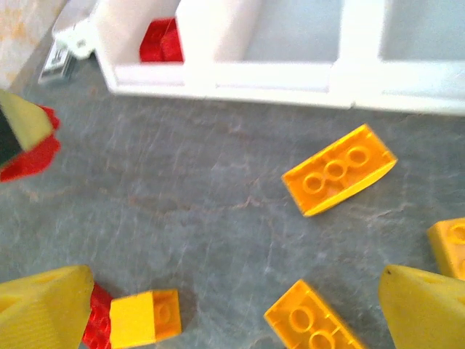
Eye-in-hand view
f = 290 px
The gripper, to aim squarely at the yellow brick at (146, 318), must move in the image down.
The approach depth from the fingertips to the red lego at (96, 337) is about seven centimetres.
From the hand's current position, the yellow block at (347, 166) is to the right.
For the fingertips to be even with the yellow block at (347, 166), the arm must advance ten centimetres.
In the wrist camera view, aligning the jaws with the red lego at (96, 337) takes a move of eleven centimetres left and fourteen centimetres down.
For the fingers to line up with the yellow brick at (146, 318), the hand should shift six centimetres left.
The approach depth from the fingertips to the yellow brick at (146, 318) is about six centimetres.
